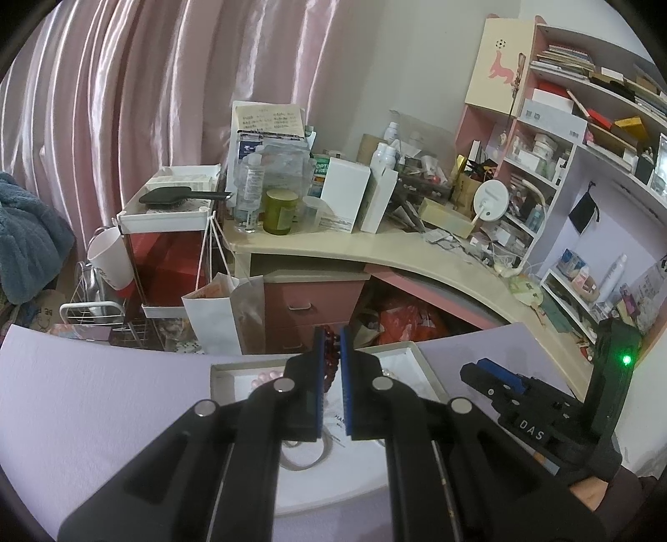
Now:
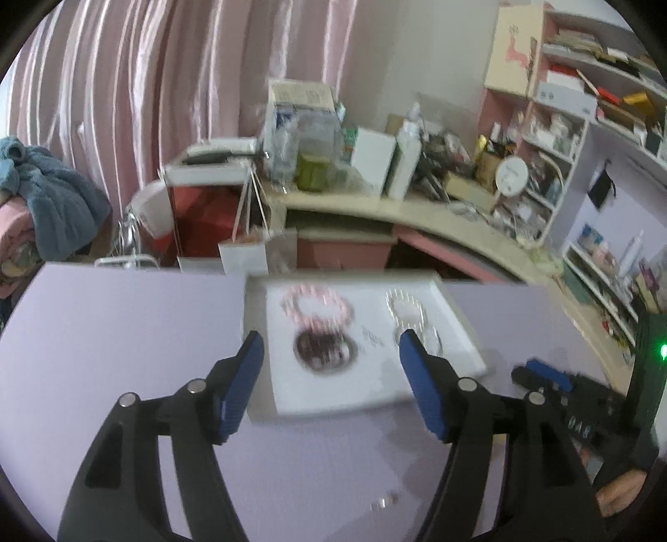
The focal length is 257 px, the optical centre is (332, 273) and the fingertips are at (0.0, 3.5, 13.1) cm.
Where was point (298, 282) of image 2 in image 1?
[266, 368]
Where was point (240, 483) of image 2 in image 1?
out of view
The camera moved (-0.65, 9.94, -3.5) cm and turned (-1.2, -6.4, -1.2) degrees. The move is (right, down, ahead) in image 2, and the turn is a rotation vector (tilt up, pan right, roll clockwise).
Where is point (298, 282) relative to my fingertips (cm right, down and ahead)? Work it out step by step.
In image 1: (266, 368)
Lens distortion: too large to triangulate
Depth by eye ≈ 35.1 cm
Right of the camera = (x − centre x) × depth / focal length = (298 − 332) × 35.1 / 257 = -4.6 cm
Down from the camera = (y − centre y) × depth / focal length = (282 − 273) × 35.1 / 257 = 1.2 cm
Offset = (right, down, depth) − fingertips = (-4.6, 1.2, 35.1) − (0.0, 3.5, 13.1) = (-4.6, -2.3, 22.0) cm
If I closed now, would that point be between the fingertips? no
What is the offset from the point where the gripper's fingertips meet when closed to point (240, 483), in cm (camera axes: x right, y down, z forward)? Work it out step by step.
In image 1: out of view, so can't triangulate
Depth by eye ≈ 15.4 cm
Right of the camera ≈ -7.9 cm
Down from the camera ≈ 18.0 cm
Offset = (right, down, depth) − fingertips = (-7.9, 18.0, 15.4) − (0.0, 3.5, 13.1) = (-7.9, 14.5, 2.3) cm
If I closed now, would that point be between the fingertips? no
